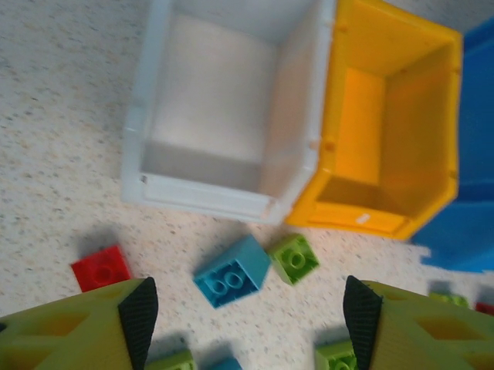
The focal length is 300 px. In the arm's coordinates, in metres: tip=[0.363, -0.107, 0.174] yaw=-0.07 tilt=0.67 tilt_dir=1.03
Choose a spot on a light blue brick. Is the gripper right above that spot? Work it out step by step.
Light blue brick: at (232, 274)
Going straight down, the gripper lands at: (185, 248)
Error right in the image ~ 0.033 m
Error up in the image ~ -0.019 m
Image right, in the arm's axes = (cos(yaw), sin(yaw)) = (cos(-0.07), sin(-0.07)) = (0.998, -0.070)
Image up, in the arm's axes = (-sin(yaw), cos(yaw)) = (0.070, 0.998)
Move = error right * image right + error up * image up = 0.033 * (0.998, -0.070) + (-0.019) * (0.070, 0.998) = (0.032, -0.021) m
Goal = tip + move = (0.363, -0.107) + (0.032, -0.021) = (0.395, -0.128) m
Distance to move = sqrt(0.032**2 + (-0.021)**2) = 0.038 m
Lined up (within 0.02 m)? 0.038 >= 0.02, so no
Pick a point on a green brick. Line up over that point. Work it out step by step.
Green brick: at (293, 258)
Going straight down, the gripper lands at: (185, 248)
Error right in the image ~ 0.090 m
Error up in the image ~ -0.010 m
Image right, in the arm's axes = (cos(yaw), sin(yaw)) = (cos(-0.07), sin(-0.07)) = (0.998, -0.070)
Image up, in the arm's axes = (-sin(yaw), cos(yaw)) = (0.070, 0.998)
Move = error right * image right + error up * image up = 0.090 * (0.998, -0.070) + (-0.010) * (0.070, 0.998) = (0.089, -0.016) m
Goal = tip + move = (0.363, -0.107) + (0.089, -0.016) = (0.452, -0.123) m
Distance to move = sqrt(0.089**2 + (-0.016)**2) = 0.090 m
Lined up already (within 0.02 m)? 0.090 >= 0.02, so no
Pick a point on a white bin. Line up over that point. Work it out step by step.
White bin: at (202, 189)
Going straight down, the gripper lands at: (185, 248)
Error right in the image ~ 0.005 m
Error up in the image ~ 0.044 m
Image right, in the arm's axes = (cos(yaw), sin(yaw)) = (cos(-0.07), sin(-0.07)) = (0.998, -0.070)
Image up, in the arm's axes = (-sin(yaw), cos(yaw)) = (0.070, 0.998)
Move = error right * image right + error up * image up = 0.005 * (0.998, -0.070) + 0.044 * (0.070, 0.998) = (0.008, 0.044) m
Goal = tip + move = (0.363, -0.107) + (0.008, 0.044) = (0.371, -0.063) m
Distance to move = sqrt(0.008**2 + 0.044**2) = 0.045 m
Lined up already (within 0.02 m)? 0.045 >= 0.02, so no
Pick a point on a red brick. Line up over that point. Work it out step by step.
Red brick: at (101, 267)
Going straight down, the gripper lands at: (185, 248)
Error right in the image ~ -0.060 m
Error up in the image ~ -0.009 m
Image right, in the arm's axes = (cos(yaw), sin(yaw)) = (cos(-0.07), sin(-0.07)) = (0.998, -0.070)
Image up, in the arm's axes = (-sin(yaw), cos(yaw)) = (0.070, 0.998)
Move = error right * image right + error up * image up = -0.060 * (0.998, -0.070) + (-0.009) * (0.070, 0.998) = (-0.061, -0.005) m
Goal = tip + move = (0.363, -0.107) + (-0.061, -0.005) = (0.302, -0.112) m
Distance to move = sqrt((-0.061)**2 + (-0.005)**2) = 0.061 m
Lined up already (within 0.02 m)? 0.061 >= 0.02, so no
